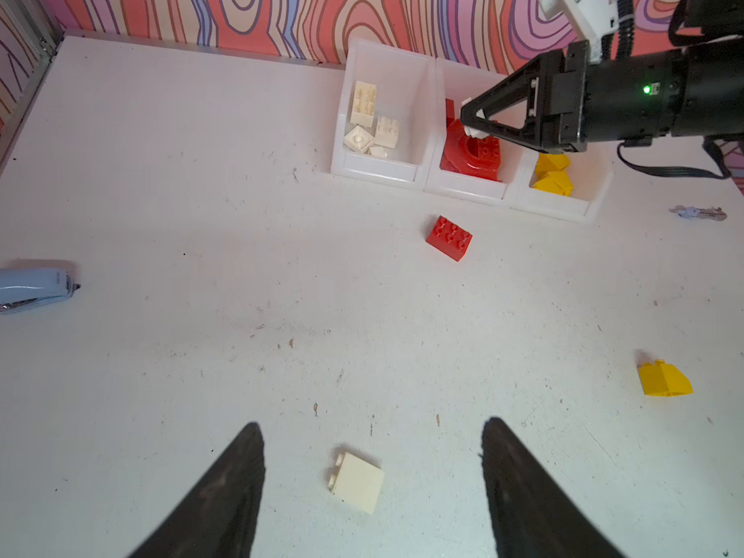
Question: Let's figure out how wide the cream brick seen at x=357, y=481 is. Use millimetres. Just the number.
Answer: 46

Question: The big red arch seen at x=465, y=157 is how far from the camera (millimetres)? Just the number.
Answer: 452

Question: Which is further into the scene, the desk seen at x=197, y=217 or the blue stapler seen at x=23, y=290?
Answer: desk

